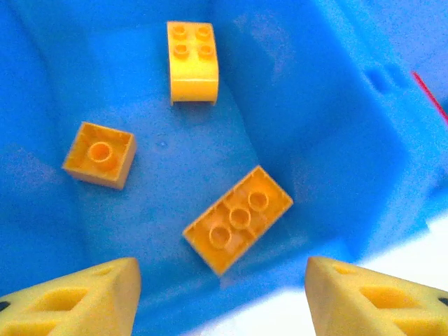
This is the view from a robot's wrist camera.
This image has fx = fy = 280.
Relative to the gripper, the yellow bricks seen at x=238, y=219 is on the right.
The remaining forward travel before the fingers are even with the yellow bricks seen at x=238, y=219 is 6 cm.
